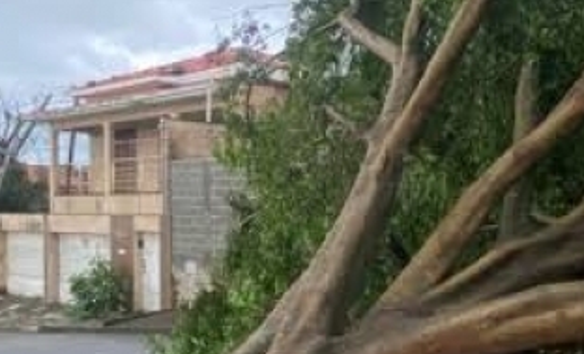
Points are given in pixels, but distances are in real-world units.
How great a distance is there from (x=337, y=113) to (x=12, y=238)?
20.1 meters

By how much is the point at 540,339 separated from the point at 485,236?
208 cm

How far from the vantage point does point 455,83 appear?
6764 millimetres

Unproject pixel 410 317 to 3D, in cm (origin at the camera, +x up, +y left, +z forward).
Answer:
(-72, -61, 481)

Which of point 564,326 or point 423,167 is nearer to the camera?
point 564,326

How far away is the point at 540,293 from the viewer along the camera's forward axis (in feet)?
14.8

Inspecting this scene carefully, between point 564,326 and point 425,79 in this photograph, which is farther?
point 425,79

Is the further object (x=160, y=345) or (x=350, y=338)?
(x=160, y=345)

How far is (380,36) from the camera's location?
292 inches

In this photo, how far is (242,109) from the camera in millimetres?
8015

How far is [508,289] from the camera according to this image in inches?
204

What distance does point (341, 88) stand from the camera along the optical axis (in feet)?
25.0

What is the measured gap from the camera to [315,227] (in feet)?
22.5

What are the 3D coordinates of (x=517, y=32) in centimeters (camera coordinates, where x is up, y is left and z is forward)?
(98, -153, 650)

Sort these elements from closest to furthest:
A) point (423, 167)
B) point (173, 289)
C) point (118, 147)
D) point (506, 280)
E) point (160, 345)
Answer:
point (506, 280)
point (423, 167)
point (160, 345)
point (173, 289)
point (118, 147)

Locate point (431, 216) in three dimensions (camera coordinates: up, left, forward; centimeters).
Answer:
(-28, -98, 664)

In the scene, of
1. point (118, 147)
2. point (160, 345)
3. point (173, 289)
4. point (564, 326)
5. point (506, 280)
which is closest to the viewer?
point (564, 326)

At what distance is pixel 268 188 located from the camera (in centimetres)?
724

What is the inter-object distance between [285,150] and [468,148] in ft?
4.65

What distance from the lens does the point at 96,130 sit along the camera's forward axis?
85.4 feet

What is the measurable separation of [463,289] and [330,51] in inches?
127

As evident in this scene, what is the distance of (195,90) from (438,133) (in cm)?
1489

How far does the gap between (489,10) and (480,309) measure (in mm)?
2391
